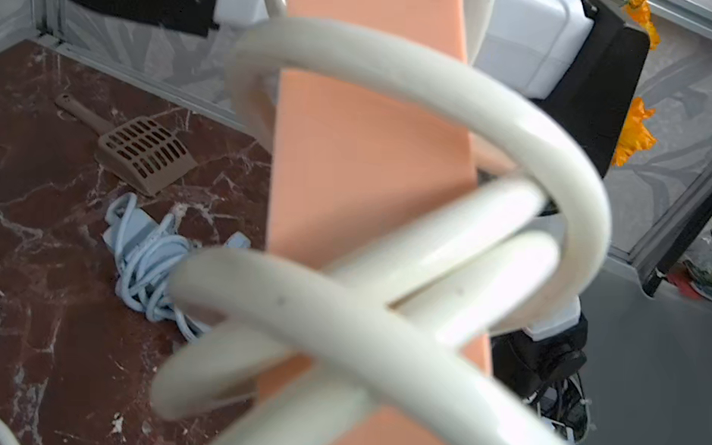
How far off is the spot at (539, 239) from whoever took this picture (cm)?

It's about 7.0 cm away.

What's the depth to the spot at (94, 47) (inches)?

Depth: 32.9 in.

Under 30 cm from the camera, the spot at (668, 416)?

nope

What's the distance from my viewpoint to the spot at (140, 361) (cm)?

Estimated at 50.2 cm.

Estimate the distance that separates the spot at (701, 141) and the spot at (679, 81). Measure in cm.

Close to 10.0 cm.

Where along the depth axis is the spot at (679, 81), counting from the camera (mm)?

657 mm from the camera.

